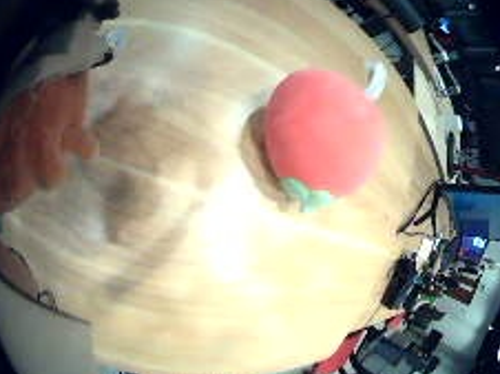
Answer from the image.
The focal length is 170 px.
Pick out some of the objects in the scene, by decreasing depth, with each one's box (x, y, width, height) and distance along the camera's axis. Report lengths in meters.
red chair: [387, 312, 20, 20], 1.307 m
red plush tomato: [265, 69, 120, 141], 0.108 m

